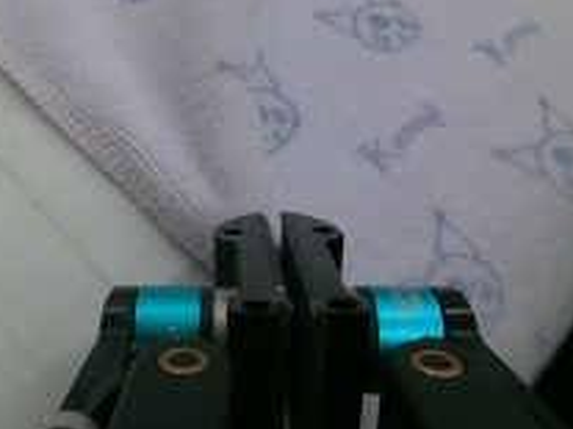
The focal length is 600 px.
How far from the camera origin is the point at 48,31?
0.13m

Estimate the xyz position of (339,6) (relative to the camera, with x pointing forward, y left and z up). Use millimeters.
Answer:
(177, -14, 59)

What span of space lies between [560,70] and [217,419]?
163 mm

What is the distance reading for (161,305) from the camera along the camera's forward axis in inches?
3.15

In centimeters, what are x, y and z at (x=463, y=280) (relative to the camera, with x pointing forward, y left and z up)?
(12.4, -3.5, -1.3)

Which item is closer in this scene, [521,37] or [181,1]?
[181,1]

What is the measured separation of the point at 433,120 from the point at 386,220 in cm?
4.1

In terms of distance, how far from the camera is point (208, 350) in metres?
0.07

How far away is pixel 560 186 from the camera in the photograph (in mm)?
154

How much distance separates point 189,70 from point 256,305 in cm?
7.7

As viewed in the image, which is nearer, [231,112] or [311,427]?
[311,427]

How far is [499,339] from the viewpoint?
118 millimetres

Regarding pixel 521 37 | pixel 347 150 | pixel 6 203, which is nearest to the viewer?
pixel 6 203

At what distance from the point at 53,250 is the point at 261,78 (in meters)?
0.07

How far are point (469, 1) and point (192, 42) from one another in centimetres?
9.3

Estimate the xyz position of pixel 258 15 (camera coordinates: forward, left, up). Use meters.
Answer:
(0.166, 0.008, 0.054)

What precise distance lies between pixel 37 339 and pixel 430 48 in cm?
13.2

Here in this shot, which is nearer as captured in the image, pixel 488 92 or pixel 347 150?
pixel 347 150

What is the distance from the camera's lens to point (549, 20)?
7.70 inches

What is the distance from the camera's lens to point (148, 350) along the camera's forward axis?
0.07 metres

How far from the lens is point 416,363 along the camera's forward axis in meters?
0.07

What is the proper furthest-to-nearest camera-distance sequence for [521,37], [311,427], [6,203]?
[521,37], [6,203], [311,427]

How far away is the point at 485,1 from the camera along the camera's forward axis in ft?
0.64
